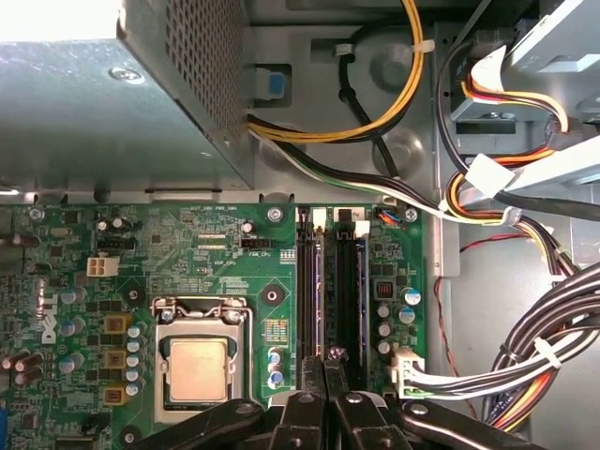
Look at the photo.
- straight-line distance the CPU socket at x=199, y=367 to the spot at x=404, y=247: 12.4 cm
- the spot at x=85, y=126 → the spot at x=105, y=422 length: 16.3 cm
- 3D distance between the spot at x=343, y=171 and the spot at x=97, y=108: 14.1 cm
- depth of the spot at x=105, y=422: 19.4 cm
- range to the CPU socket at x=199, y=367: 19.1 cm
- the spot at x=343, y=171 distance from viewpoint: 21.1 cm
